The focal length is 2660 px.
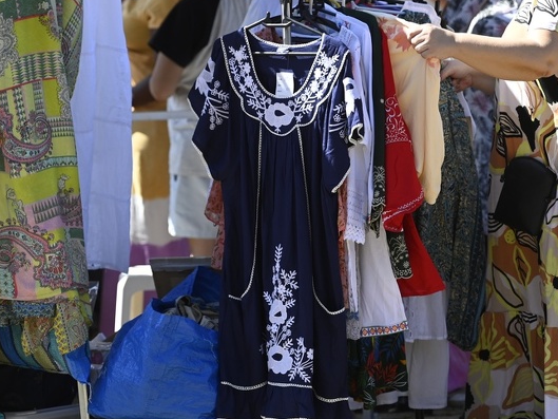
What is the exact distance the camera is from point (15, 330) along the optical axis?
759 centimetres

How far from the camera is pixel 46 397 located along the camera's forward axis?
26.9ft

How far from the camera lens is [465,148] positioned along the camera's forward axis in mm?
8334

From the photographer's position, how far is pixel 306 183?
721 centimetres

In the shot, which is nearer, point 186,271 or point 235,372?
point 235,372

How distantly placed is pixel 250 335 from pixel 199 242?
14.2 ft

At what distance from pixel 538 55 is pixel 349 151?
22.5 inches

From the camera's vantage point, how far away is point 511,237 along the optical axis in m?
8.02

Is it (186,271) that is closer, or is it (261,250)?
(261,250)

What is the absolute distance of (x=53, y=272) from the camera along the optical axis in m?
7.35

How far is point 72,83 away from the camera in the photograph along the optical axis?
772 cm

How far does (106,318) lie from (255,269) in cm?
293

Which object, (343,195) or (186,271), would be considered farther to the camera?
(186,271)

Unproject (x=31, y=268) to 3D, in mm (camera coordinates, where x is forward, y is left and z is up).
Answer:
(7347, 682, -163)

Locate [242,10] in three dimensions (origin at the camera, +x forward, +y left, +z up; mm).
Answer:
(10900, 152, 818)

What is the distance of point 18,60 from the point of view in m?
7.37

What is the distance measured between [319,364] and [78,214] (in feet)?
2.78

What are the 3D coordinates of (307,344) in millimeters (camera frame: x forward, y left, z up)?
(7132, -76, -362)

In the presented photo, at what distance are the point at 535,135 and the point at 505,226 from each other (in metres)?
0.37

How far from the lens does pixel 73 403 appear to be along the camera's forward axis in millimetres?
8286

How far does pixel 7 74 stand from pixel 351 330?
3.87ft
